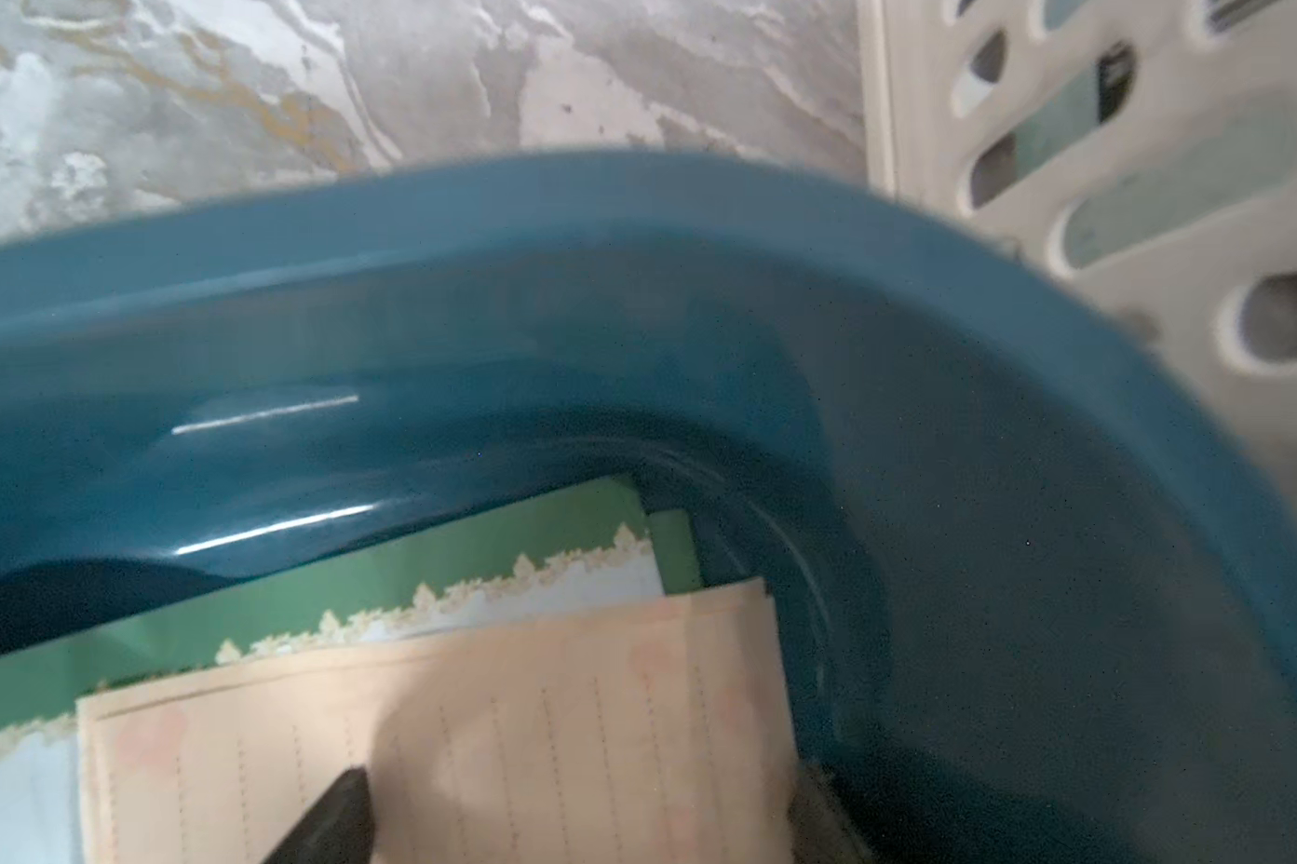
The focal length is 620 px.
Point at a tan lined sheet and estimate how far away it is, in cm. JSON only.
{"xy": [579, 749], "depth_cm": 9.0}
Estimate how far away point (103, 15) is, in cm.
10.9
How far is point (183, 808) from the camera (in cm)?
8.9
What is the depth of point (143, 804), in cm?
8.9
